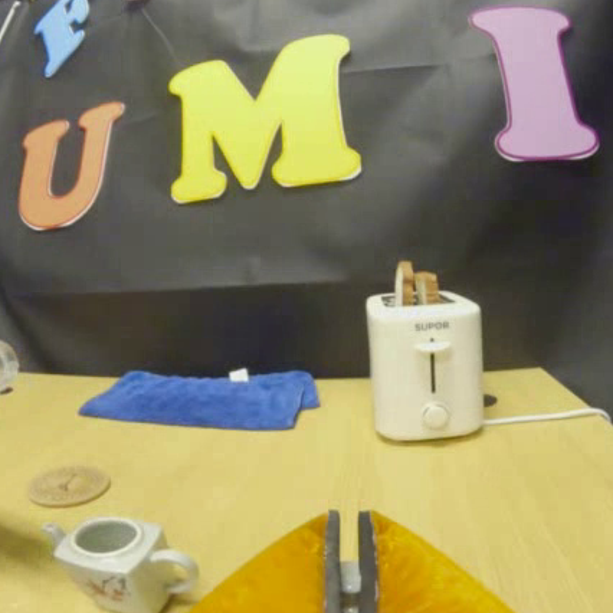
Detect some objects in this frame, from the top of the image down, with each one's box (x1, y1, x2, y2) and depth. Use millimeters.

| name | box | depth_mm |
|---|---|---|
| purple letter | [471, 7, 599, 161] | 576 |
| yellow letter | [168, 35, 361, 203] | 696 |
| orange letter | [19, 102, 125, 230] | 837 |
| white toaster | [365, 291, 483, 440] | 475 |
| blue towel | [79, 371, 319, 430] | 634 |
| round wooden coaster | [29, 466, 111, 507] | 369 |

